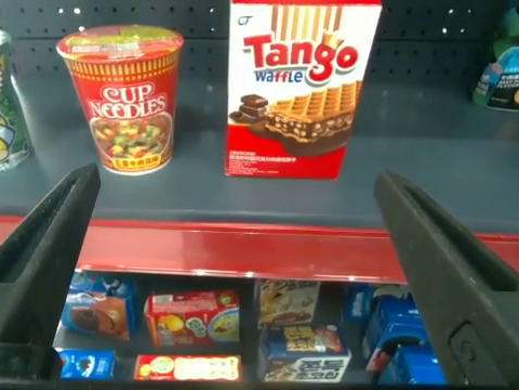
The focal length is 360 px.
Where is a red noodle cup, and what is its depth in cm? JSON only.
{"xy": [120, 57], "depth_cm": 23.9}
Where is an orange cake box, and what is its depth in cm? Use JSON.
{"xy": [159, 367], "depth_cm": 50.3}
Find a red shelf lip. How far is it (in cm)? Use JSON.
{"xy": [181, 248], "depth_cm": 26.5}
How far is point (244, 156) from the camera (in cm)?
29.2
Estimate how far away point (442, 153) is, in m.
0.35
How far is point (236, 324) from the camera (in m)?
0.59
